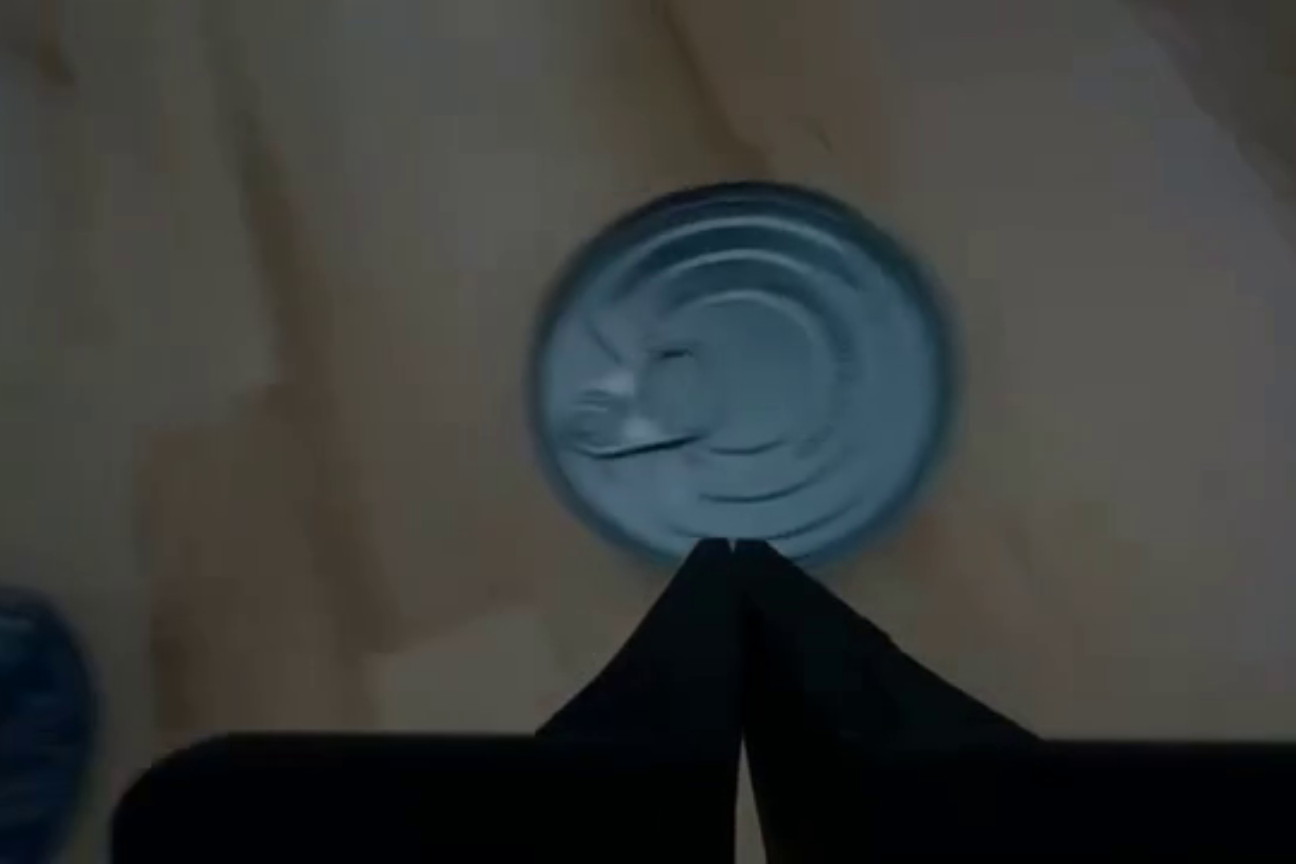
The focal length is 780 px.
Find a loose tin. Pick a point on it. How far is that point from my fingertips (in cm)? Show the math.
Where the fingertips would meet: pixel (730, 569), depth: about 10.9 cm
Loose tin: pixel (740, 380), depth: about 18.3 cm
Forward = object depth - fingertip depth = 18.3 - 10.9 = 7.4 cm
Right of the fingertips: about 0.9 cm
Down from the fingertips: about -3.2 cm
Straight-line distance = sqrt(forward^2 + right^2 + down^2) = sqrt(7.4^2 + 0.9^2 + (-3.2)^2) = 8.1 cm
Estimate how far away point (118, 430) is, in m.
0.204
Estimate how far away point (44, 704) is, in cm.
17.0
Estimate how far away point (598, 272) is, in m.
0.198
